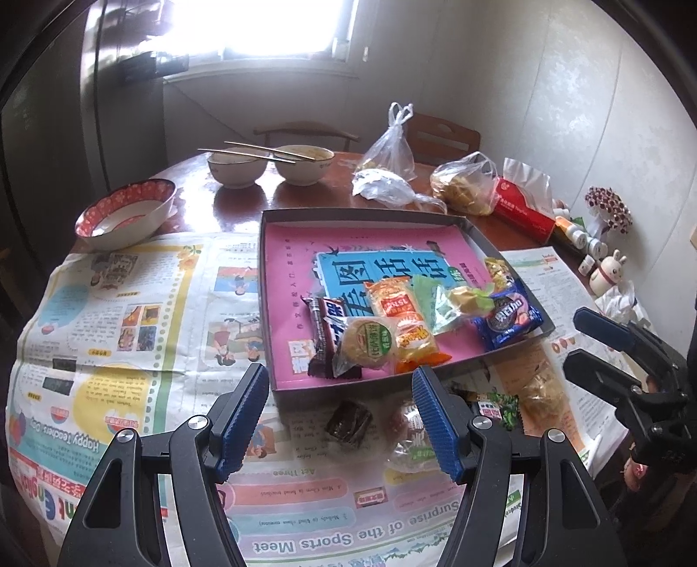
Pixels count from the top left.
The surface at (366, 416) is at a depth of 0.168 m.
Measured from the camera, the surface at (273, 303) is 0.240 m away.
The range from the camera to the surface at (417, 133) is 1.054 m.
The surface at (417, 133) lies at a distance from the surface at (198, 165) of about 0.992 m.
A string stretched from the surface at (300, 508) to the surface at (387, 326) would measure 0.143 m.
The distance between the camera and the surface at (198, 165) comes out to 0.506 m.
From where the picture was taken, the surface at (300, 508) is about 0.136 m away.
